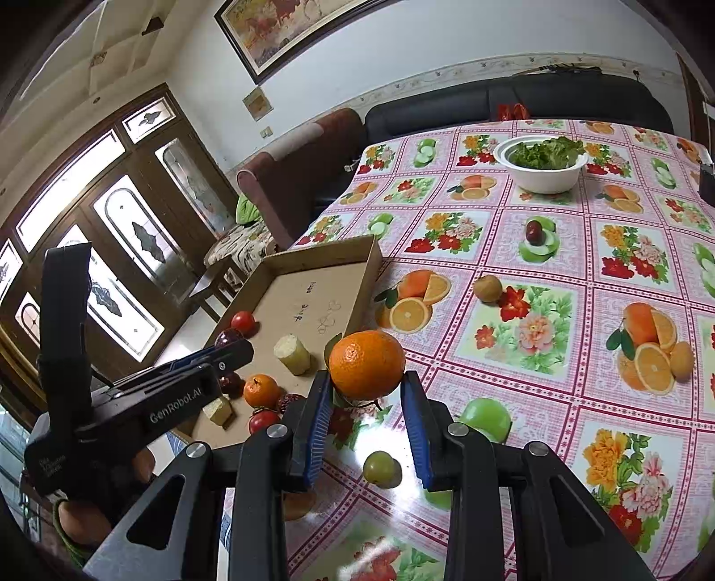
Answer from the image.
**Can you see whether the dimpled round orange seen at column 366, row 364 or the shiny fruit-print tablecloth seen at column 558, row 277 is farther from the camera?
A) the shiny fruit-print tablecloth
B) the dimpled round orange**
A

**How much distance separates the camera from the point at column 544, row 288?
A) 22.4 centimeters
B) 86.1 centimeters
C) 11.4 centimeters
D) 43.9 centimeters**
A

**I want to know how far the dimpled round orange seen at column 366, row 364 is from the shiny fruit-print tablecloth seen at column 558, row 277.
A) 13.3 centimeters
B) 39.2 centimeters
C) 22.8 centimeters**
C

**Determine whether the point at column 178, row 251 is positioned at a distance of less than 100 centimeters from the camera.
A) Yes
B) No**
B

